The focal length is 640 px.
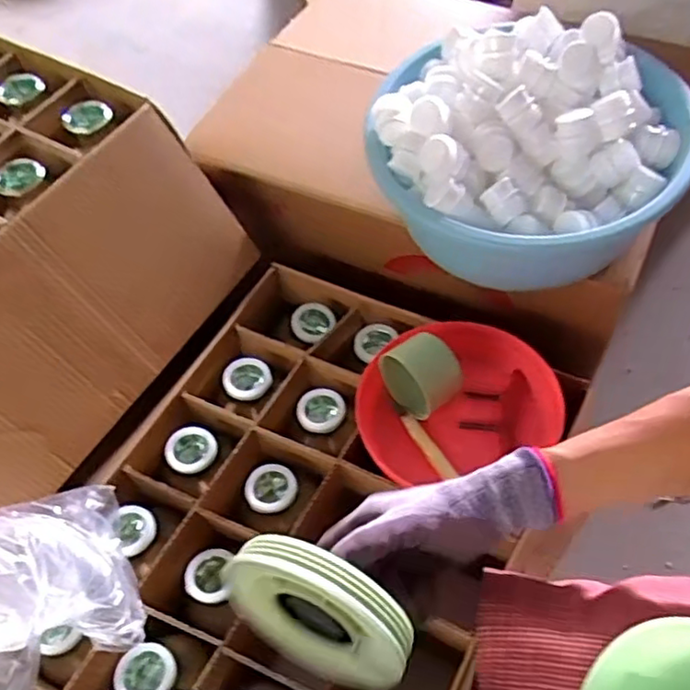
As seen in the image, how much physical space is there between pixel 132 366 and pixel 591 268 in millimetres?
563

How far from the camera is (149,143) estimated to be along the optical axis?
82.1cm

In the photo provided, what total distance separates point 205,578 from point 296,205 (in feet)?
1.802

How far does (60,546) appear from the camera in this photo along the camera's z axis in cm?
58.3

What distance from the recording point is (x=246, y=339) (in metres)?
0.878

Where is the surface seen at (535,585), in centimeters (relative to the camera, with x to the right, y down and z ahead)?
(13.1, 16.5, 41.5)

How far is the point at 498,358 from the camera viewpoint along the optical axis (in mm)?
811

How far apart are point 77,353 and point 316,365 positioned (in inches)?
10.99

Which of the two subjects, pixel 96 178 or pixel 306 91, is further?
pixel 306 91

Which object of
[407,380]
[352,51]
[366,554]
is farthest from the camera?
[352,51]

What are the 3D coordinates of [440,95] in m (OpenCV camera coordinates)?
(0.113, -0.289, 0.772)

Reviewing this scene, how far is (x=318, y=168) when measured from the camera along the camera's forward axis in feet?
3.426

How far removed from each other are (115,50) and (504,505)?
1700 mm

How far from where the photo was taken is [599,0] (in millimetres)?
1200

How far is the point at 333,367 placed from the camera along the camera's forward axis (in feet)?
2.706

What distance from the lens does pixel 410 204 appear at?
693mm

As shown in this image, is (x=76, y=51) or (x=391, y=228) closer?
(x=391, y=228)

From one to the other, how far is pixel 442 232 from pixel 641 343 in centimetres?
56.8

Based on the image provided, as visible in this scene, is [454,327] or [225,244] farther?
[225,244]

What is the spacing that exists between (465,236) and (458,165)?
0.277 feet

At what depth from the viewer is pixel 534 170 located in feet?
2.472

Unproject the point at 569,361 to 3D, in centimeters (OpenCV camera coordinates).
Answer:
(39.2, 2.8, 109.1)

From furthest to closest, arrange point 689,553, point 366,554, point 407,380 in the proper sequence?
point 689,553
point 407,380
point 366,554
